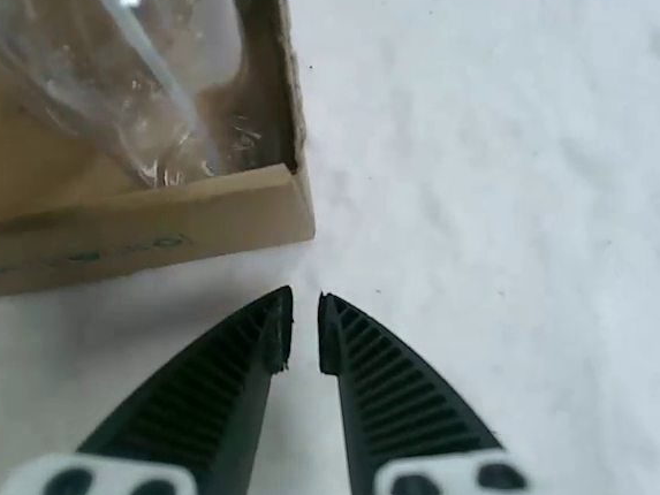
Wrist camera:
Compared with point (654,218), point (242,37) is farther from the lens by three centimetres.
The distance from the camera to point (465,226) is nineteen centimetres.
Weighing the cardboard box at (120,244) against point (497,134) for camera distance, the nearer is the cardboard box at (120,244).
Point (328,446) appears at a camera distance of seventeen centimetres.
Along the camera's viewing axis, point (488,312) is eighteen centimetres out.
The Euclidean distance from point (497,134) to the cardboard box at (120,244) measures fourteen centimetres.
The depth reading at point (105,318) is nineteen centimetres.
